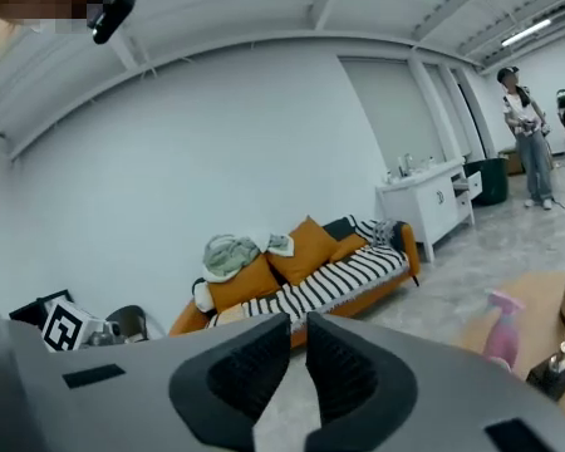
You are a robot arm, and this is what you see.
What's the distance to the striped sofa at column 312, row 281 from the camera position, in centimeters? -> ~139 cm
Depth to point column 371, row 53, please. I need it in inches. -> ~79 in
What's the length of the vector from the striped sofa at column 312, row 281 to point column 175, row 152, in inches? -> ~66 in
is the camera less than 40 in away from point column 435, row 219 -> nope
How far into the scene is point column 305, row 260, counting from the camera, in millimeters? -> ~1531 mm
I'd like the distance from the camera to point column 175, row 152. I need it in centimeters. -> ~161 cm
